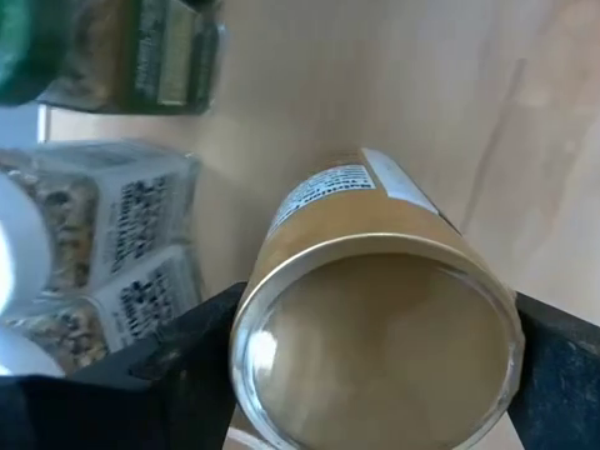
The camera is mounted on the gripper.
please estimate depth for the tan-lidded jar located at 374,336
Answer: Approximately 7.8 cm
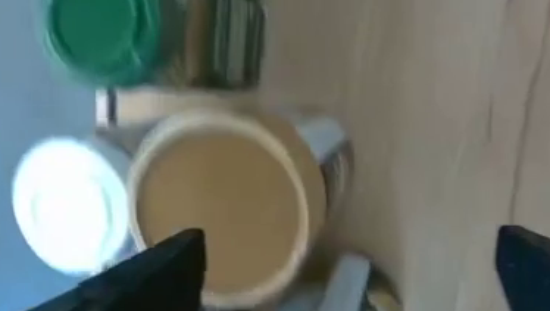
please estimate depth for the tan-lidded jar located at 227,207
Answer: Approximately 13.6 cm
